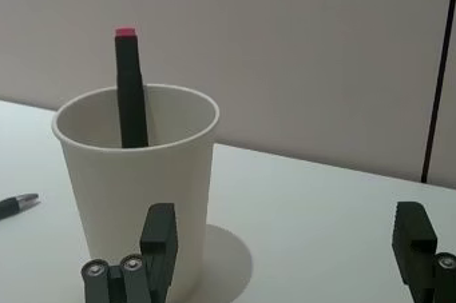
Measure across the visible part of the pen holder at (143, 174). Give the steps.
True span: about 7.0 cm
Edges: (71, 184), (207, 200)
Apparent span = sqrt((207 - 71)^2 + (200 - 184)^2) = 137 px
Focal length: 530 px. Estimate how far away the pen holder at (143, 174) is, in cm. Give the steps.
Distance from the camera = focal length * true span / apparent span = 530 * 7.0 / 137 = 27.1 cm
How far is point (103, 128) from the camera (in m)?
0.308
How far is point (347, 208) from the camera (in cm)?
40.4
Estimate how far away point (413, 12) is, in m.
0.396
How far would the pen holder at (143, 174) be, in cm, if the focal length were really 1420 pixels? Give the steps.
Distance from the camera = focal length * true span / apparent span = 1420 * 7.0 / 137 = 72.6 cm
